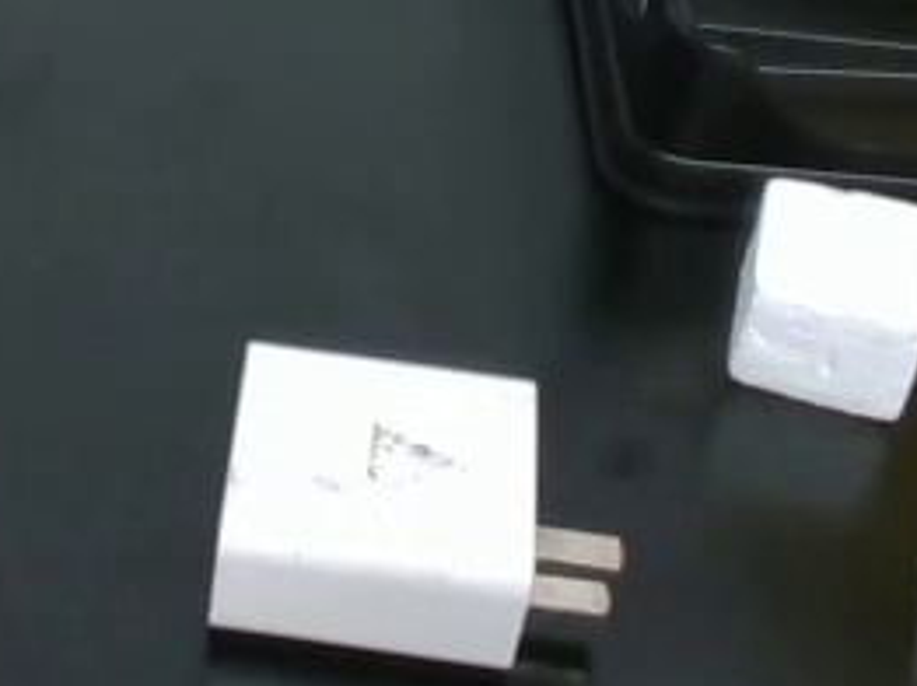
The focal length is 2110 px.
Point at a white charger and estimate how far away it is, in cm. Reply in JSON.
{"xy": [379, 533], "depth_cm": 35.6}
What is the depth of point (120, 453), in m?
0.402
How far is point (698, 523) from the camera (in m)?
0.401
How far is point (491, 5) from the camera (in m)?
0.529
